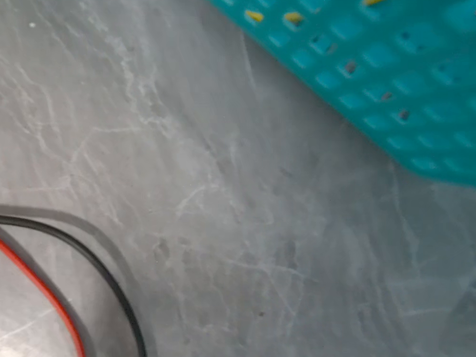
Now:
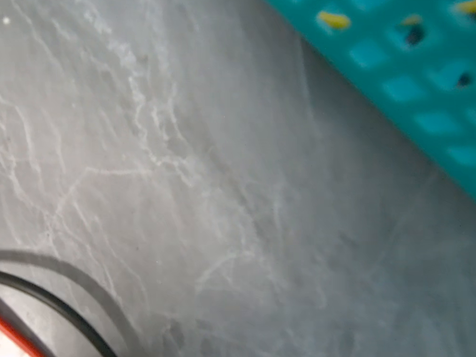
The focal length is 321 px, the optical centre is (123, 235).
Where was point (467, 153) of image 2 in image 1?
[351, 98]
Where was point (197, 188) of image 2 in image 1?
[174, 139]
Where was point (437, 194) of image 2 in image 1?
[347, 136]
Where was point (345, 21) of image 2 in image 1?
[260, 16]
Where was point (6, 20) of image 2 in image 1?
[32, 24]
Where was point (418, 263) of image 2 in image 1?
[337, 187]
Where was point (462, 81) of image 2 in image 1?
[329, 45]
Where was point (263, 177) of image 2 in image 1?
[221, 129]
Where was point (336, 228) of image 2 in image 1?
[276, 164]
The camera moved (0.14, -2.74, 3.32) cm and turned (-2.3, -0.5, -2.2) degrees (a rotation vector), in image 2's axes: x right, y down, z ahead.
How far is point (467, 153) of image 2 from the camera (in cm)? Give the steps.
In image 1: (351, 98)
Lens distortion: small, but non-square pixels can throw off triangulation
Estimated depth: about 7.3 cm
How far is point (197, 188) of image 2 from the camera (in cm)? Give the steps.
In image 1: (174, 139)
Lens distortion: small, but non-square pixels can throw off triangulation
Estimated depth: about 9.4 cm
